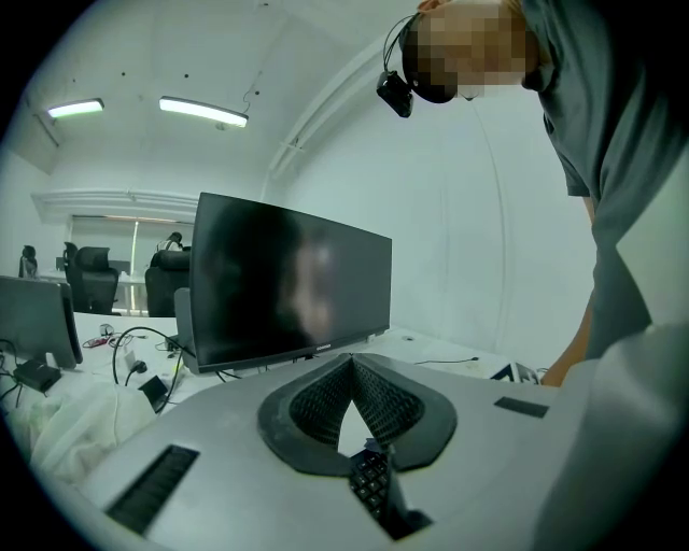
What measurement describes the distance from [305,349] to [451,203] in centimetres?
95.4

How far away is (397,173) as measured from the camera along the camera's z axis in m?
1.016

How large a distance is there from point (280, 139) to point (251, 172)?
77.0 centimetres

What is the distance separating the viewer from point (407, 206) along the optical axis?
3.140 ft

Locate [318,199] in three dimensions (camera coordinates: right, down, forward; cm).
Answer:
(-35.1, -93.5, 187.3)

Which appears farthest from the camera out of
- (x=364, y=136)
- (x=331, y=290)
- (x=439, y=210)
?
(x=364, y=136)

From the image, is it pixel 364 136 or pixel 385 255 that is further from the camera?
pixel 364 136

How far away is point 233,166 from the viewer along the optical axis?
2114 mm

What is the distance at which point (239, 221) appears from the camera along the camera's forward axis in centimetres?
28.5

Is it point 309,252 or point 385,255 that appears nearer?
point 309,252

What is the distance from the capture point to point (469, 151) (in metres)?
0.636

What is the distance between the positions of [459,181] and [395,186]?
43.4cm

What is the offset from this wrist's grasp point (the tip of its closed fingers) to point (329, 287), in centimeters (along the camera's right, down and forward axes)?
(-5.3, -2.0, 32.7)

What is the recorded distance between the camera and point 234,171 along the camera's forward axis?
2.152 metres

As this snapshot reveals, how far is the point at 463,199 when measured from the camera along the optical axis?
0.694 m

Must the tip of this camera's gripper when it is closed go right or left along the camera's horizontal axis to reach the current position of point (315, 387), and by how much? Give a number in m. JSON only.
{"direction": "left", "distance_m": 0.023}

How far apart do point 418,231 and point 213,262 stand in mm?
960

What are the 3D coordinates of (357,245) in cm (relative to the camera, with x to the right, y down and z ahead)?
(3.5, -9.2, 49.8)

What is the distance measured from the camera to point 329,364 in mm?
91

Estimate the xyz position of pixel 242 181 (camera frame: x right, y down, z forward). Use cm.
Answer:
(-178.5, -162.3, 228.3)

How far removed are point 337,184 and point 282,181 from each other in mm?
1851

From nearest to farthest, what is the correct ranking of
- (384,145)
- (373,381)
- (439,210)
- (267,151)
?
(373,381) < (439,210) < (384,145) < (267,151)

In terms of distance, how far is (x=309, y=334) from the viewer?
400mm

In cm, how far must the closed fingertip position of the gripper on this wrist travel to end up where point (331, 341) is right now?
36.5

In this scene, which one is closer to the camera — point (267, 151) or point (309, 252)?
point (309, 252)

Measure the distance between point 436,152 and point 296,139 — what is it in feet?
6.698

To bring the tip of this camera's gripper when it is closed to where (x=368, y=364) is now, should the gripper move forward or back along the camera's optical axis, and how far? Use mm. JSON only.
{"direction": "back", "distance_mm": 20}
